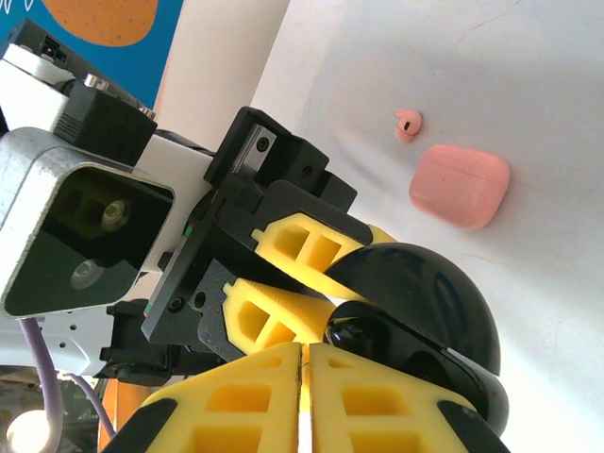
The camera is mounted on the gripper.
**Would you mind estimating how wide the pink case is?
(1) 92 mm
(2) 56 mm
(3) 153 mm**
(2)

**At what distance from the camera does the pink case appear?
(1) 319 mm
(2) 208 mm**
(2)

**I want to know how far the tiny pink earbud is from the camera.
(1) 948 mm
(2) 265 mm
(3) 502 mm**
(2)

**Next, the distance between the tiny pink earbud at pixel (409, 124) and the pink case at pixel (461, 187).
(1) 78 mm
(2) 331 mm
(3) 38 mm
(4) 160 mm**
(1)

